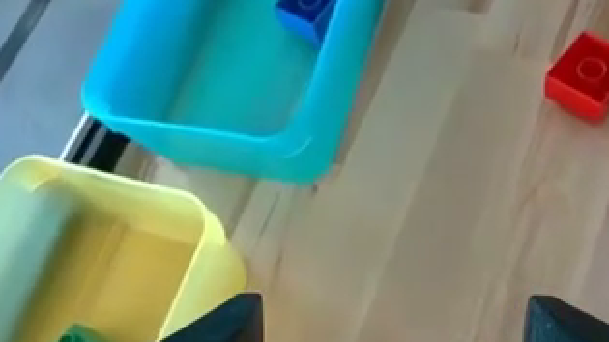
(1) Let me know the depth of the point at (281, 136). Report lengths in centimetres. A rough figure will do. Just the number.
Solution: 28
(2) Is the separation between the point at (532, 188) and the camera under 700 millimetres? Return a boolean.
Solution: true
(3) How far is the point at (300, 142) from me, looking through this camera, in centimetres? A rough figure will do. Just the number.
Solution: 30
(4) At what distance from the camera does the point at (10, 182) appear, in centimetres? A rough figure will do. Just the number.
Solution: 32
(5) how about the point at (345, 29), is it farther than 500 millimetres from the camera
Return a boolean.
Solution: false
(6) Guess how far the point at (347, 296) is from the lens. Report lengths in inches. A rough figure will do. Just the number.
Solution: 12
